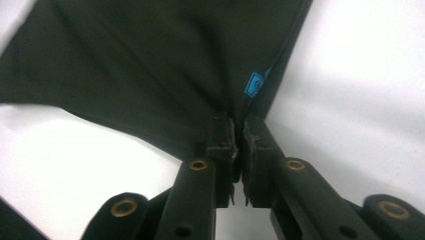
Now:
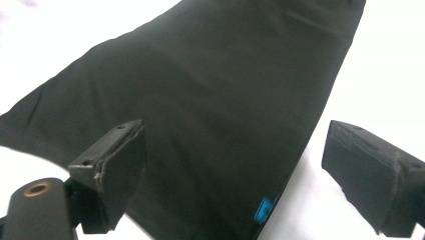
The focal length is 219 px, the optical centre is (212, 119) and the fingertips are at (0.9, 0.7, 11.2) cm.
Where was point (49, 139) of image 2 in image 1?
[43, 86]
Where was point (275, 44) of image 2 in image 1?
out of view
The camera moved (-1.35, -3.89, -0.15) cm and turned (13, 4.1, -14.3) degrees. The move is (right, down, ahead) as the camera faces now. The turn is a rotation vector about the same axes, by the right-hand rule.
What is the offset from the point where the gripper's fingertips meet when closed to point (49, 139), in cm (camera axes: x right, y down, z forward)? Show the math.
Match in image 1: (43, 86)
Lens distortion: small
Without the rotation = (43, 86) rotated by (-13, -4.1, 14.3) degrees = (30, 91)
Shift in y = 91 − 139 = -48 px
Pixels from centre = 91 − 119 = -28 px
Depth = (focal length × move down − pixels from centre × move ahead) ÷ shift = (219 × (-3.89) − (-28) × (-0.15)) ÷ (-48) = (-851.91 − 4.2) ÷ (-48) = -856.11 ÷ (-48) = 17.8 cm
Right of the camera ≈ -13.4 cm
Down from the camera ≈ 1.6 cm
From the fingertips = (right, down, depth) − fingertips = (-13.4, 1.6, 17.8) − (0.9, 0.7, 11.2) = (-14.3, 0.9, 6.6) cm
Between the fingers? no
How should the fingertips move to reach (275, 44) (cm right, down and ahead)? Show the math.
Match in image 1: out of view, so can't triangulate
Depth by eye ≈ 20.6 cm
Right of the camera = (x − centre x) × depth ÷ focal length = (275 − 212) × 20.6 ÷ 219 = 5.9 cm
Down from the camera = (y − centre y) × depth ÷ focal length = (44 − 119) × 20.6 ÷ 219 = -7.1 cm
From the fingertips = (right, down, depth) − fingertips = (5.9, -7.1, 20.6) − (0.9, 0.7, 11.2) = (5.0, -7.8, 9.4) cm
Between the fingers? no
